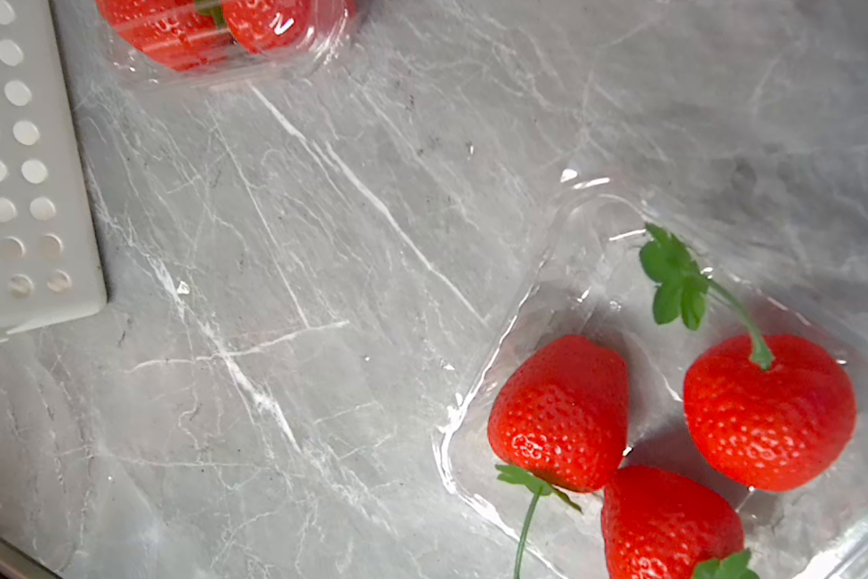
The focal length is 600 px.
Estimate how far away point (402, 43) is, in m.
0.195
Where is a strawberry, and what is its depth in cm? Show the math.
Location: (561, 407)
Edges: (502, 462), (619, 462)
Size in the image = 619 - 502 = 117 px
Physical size ~ 3.4 cm
Depth = focal length * physical size / size in the image = 600 * 3.4 / 117 = 17.4 cm
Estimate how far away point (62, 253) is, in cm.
26.7
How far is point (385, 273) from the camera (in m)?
0.217
